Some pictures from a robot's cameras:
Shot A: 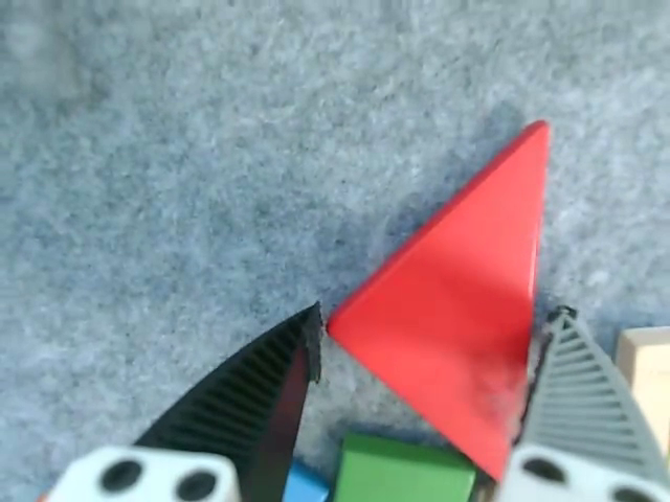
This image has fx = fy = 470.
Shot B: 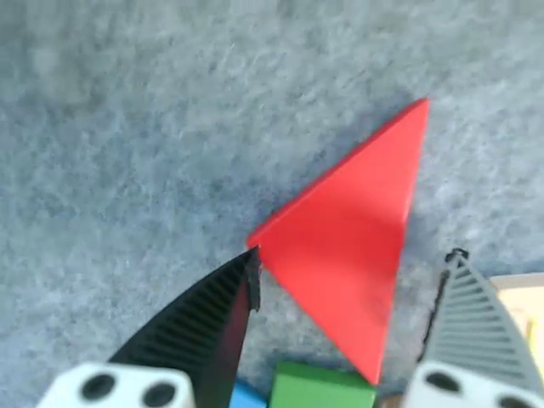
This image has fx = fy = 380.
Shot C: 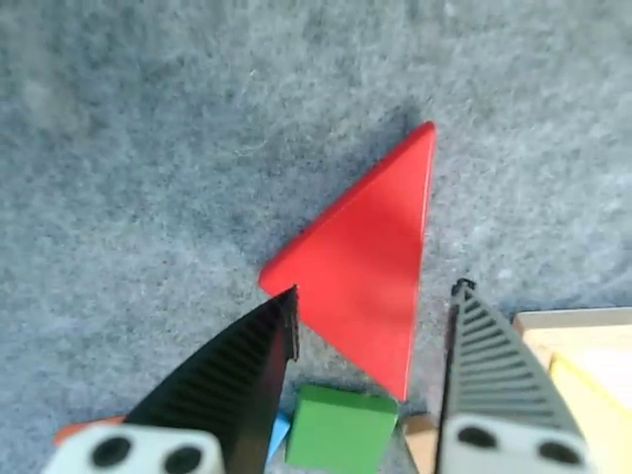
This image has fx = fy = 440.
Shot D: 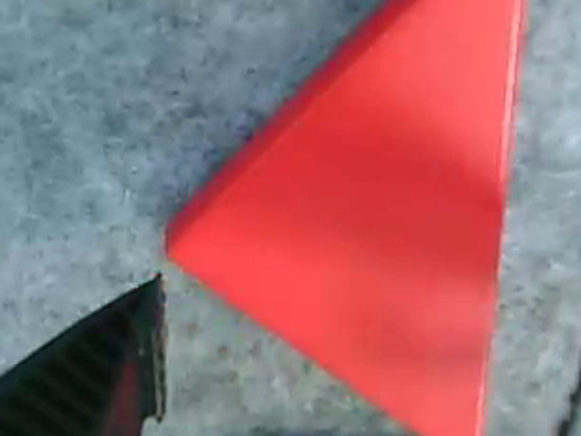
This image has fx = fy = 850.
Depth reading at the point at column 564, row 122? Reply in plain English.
Roughly 12.4 centimetres from the viewpoint.
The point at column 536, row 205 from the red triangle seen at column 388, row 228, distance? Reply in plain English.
Looks like 2.5 centimetres.
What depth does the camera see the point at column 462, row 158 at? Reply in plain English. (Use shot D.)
The depth is 11.6 centimetres.
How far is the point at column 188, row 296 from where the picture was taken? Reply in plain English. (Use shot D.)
Depth: 13.6 centimetres.
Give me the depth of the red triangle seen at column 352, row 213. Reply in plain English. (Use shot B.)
The camera is 11.5 centimetres from the red triangle seen at column 352, row 213.
